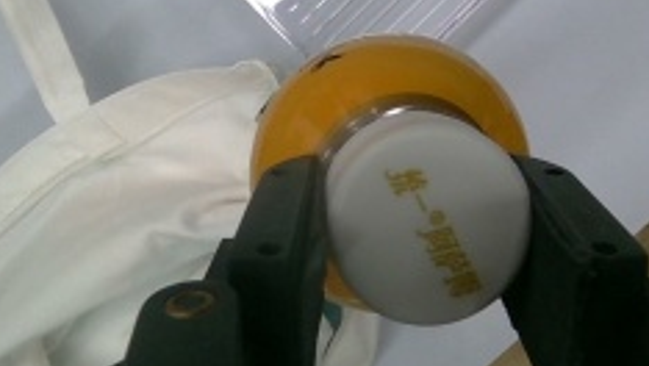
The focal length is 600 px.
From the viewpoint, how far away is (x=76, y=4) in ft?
1.223

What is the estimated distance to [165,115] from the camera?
335 millimetres

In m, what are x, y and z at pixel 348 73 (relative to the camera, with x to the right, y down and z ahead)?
(0.005, -0.023, 0.125)

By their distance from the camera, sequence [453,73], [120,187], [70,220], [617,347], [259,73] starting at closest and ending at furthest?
[617,347] < [453,73] < [259,73] < [70,220] < [120,187]

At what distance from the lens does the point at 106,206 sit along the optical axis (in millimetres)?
352

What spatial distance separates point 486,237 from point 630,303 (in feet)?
0.074

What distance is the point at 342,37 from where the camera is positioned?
1.211 feet

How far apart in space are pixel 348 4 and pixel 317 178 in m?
0.284

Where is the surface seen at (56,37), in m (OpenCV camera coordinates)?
(-0.142, -0.078, 0.325)

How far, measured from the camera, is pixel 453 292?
0.092 metres

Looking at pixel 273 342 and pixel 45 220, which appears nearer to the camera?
pixel 273 342

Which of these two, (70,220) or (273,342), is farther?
(70,220)

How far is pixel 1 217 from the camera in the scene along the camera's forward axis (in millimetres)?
362

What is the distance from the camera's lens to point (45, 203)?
36.2cm

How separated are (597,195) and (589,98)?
0.063 m

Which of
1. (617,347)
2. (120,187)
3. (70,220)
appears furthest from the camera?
(120,187)

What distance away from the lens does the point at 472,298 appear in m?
0.092

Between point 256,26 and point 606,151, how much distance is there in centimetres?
23.5

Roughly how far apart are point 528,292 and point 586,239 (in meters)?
0.017

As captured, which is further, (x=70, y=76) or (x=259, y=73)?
(x=70, y=76)

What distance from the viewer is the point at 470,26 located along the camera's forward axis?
14.41 inches

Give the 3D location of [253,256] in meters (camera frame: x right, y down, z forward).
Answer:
(-0.009, 0.009, 0.075)

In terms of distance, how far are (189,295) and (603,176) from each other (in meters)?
0.364
